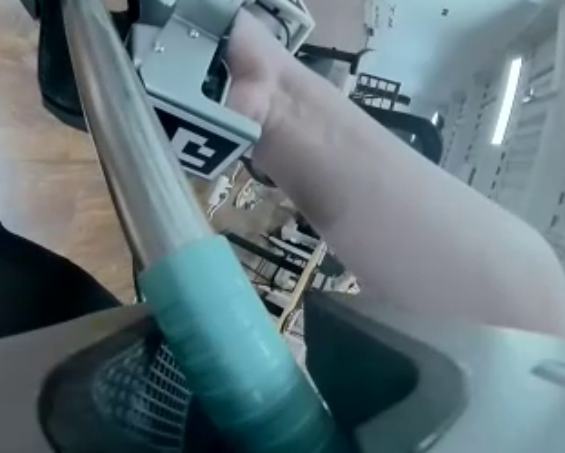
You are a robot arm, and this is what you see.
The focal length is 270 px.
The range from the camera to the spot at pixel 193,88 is 12.1 centimeters.
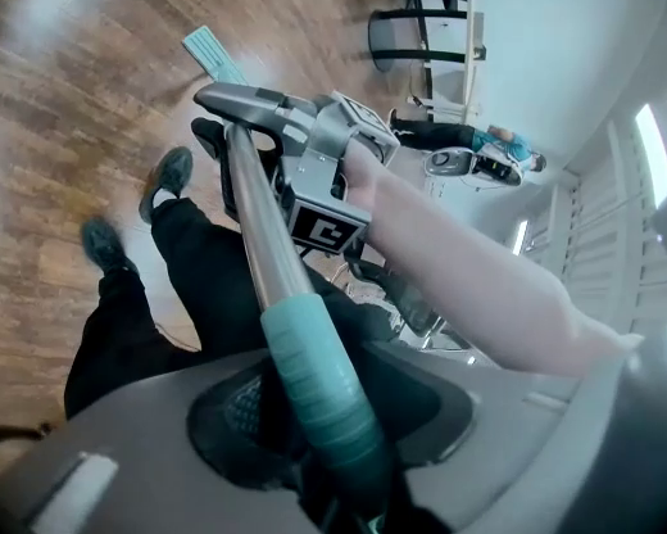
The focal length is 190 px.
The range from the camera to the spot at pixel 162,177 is 41.5 centimeters.
